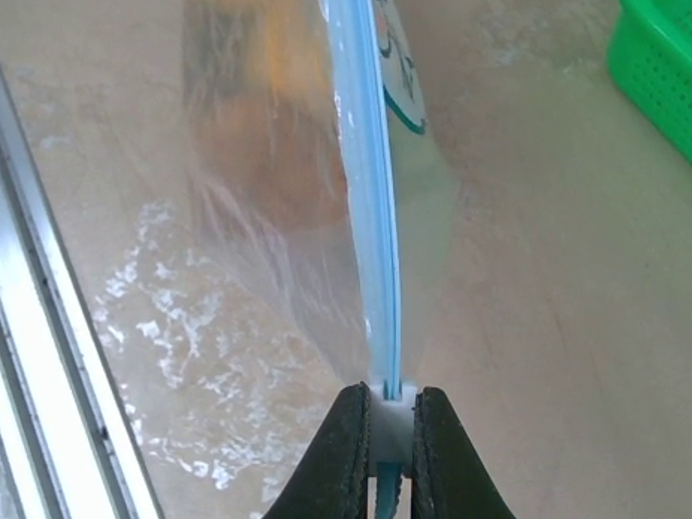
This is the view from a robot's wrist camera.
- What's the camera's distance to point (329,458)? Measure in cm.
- The depth is 7.3 cm.
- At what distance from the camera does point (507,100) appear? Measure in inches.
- Approximately 14.8 in.
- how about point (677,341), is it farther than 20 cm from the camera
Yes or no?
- yes
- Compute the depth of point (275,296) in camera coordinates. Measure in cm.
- 34.0 cm.
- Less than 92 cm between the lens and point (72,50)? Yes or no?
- yes
